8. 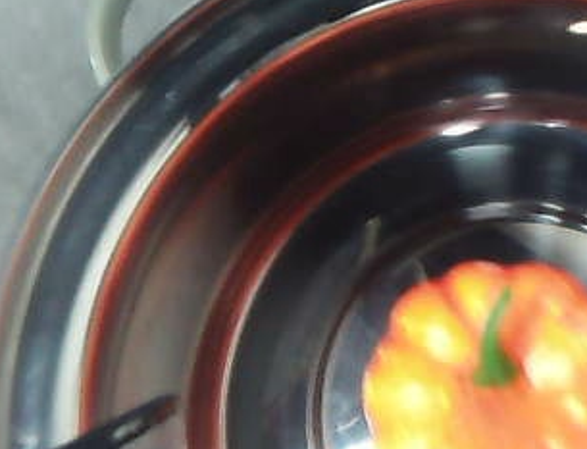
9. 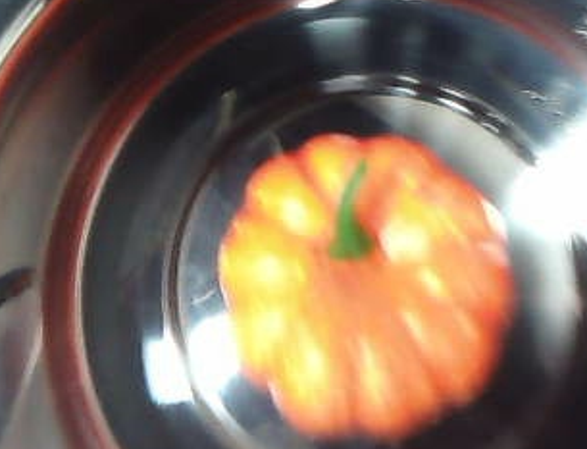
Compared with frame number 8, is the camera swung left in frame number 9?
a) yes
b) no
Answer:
b
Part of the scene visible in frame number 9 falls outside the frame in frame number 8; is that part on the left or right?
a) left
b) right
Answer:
b
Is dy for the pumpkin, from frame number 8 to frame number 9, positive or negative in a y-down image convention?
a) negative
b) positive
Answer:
a
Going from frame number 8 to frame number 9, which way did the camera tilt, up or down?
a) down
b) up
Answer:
a
